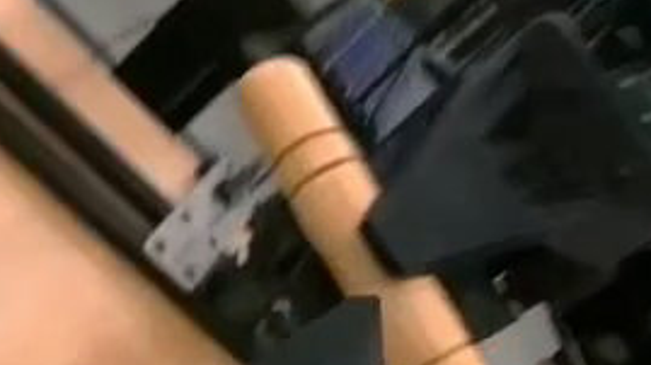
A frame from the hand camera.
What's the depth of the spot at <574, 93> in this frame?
0.18 m
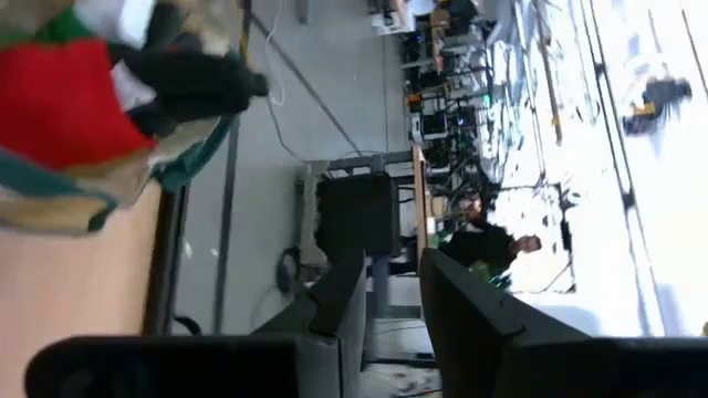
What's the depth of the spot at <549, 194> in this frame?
3.52 m
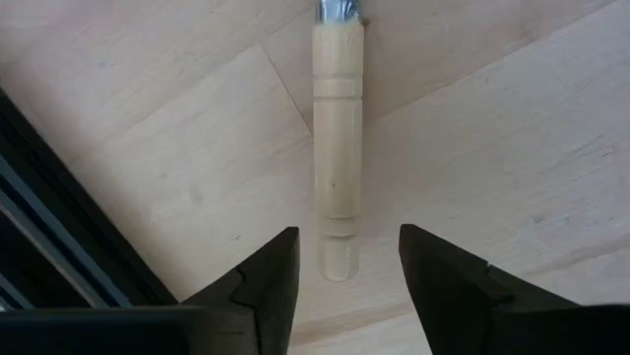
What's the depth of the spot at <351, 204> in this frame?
0.12 m
